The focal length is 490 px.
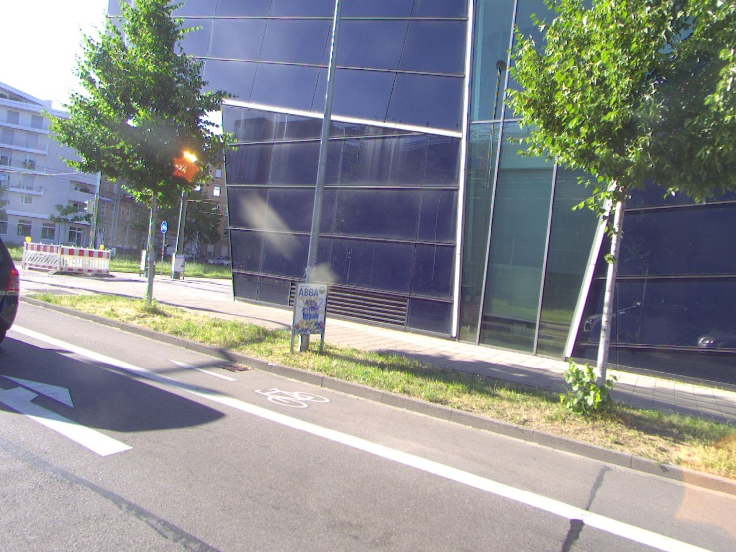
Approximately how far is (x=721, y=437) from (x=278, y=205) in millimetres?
12438

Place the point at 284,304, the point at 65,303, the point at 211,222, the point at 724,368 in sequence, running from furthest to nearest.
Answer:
the point at 211,222 > the point at 284,304 > the point at 65,303 > the point at 724,368

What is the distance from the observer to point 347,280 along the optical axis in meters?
13.7

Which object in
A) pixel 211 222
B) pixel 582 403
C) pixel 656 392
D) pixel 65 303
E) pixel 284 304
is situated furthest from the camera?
pixel 211 222

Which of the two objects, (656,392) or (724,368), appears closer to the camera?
(656,392)

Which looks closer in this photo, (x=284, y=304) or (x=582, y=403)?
(x=582, y=403)

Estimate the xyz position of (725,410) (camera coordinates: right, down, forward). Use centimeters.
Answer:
(551, 199, 741)

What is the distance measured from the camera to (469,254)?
38.7ft

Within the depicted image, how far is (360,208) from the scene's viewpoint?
13613mm

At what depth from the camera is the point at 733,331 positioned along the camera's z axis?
901 cm

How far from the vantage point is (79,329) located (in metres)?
9.23

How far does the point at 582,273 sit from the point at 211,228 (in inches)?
2886

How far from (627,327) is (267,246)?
10.3 metres

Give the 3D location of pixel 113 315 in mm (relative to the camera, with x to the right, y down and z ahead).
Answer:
(-5424, 813, 10535)

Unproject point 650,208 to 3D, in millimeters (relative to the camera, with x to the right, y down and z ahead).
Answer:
(5704, -1313, 9796)

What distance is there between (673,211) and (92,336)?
36.6ft

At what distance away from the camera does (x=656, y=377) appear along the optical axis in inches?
377

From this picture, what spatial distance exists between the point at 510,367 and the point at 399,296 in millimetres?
4237

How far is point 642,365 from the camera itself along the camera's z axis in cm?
973

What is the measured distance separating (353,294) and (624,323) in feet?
25.1

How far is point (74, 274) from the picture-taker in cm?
2171

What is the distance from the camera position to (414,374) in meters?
7.91

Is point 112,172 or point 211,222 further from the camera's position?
point 211,222
